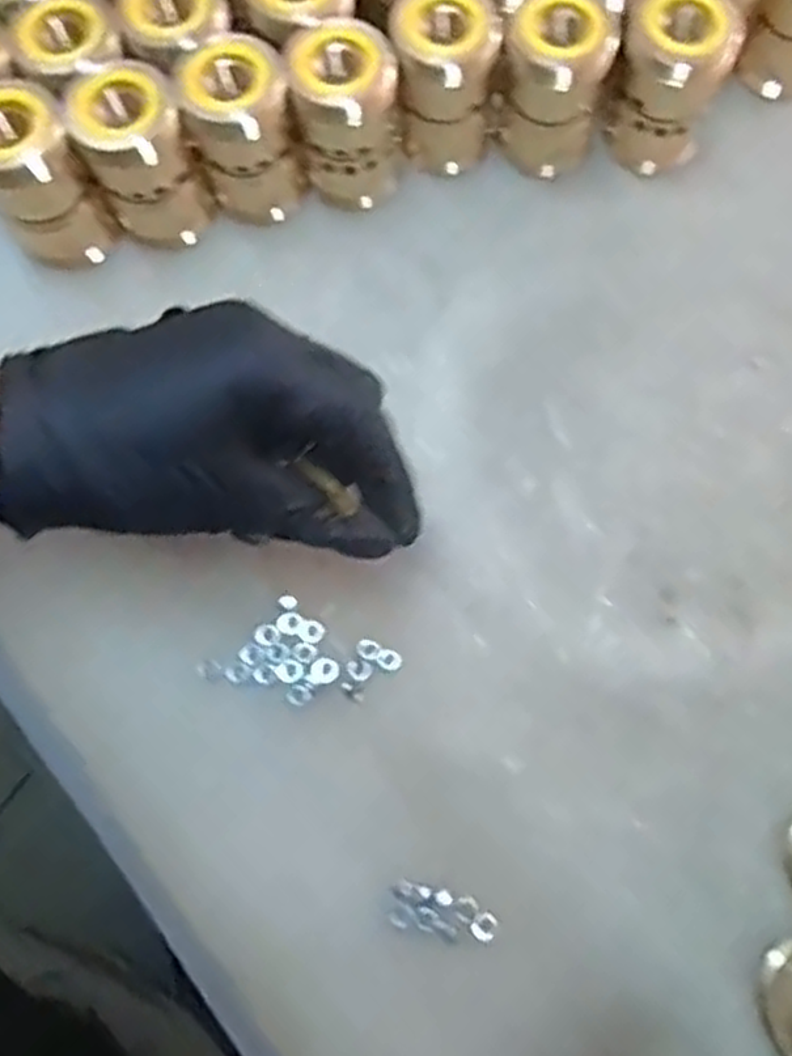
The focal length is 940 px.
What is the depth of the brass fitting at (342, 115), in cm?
39.3
